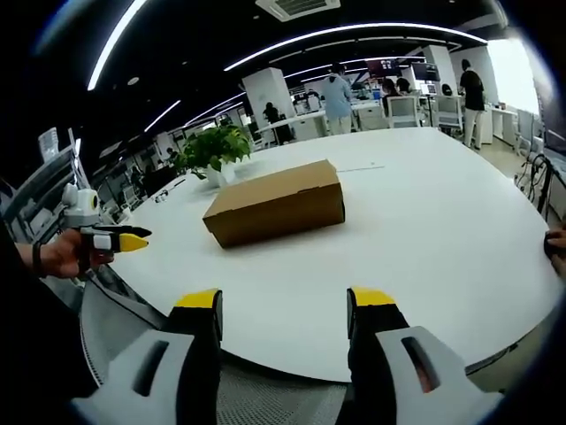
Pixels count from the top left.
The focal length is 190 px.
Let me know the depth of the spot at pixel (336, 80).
215.9 centimeters, roughly.
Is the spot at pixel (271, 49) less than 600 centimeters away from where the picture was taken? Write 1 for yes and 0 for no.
1
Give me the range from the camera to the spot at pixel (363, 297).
8.6 centimeters, roughly.
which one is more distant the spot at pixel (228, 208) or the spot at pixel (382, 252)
The spot at pixel (228, 208) is the farther one.
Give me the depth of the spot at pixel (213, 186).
About 87.9 centimeters from the camera.
